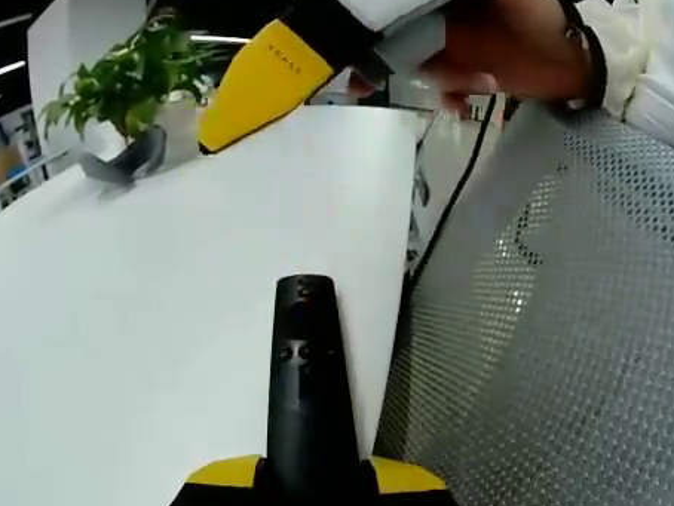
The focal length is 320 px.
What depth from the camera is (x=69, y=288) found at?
21.7 cm

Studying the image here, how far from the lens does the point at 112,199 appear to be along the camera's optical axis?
16.06 inches

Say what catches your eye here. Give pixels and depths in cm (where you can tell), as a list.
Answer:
- potted plant [132, 83]: 41.9 cm
- grey mesh chair [600, 365]
- black remote [306, 395]: 11.5 cm
- white table [125, 365]: 15.3 cm

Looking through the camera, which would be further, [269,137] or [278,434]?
[269,137]

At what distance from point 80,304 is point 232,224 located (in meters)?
0.167

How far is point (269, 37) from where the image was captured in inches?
2.76

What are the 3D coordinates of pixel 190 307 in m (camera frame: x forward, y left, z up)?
(0.200, 0.102, -0.036)

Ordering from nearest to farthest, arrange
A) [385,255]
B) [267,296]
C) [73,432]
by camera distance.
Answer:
[73,432]
[267,296]
[385,255]

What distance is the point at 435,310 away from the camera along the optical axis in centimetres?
17.6

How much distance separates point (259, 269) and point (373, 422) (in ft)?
0.488

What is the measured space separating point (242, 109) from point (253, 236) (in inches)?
8.21

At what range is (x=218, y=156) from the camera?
21.68 inches

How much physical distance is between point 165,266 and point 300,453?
0.209 meters

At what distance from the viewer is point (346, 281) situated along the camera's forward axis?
227 mm

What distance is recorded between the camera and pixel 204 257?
0.831 feet

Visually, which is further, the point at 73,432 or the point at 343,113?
the point at 343,113

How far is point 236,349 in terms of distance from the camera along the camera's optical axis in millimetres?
171

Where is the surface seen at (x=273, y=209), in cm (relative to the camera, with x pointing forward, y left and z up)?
(33.0, 6.7, 4.7)
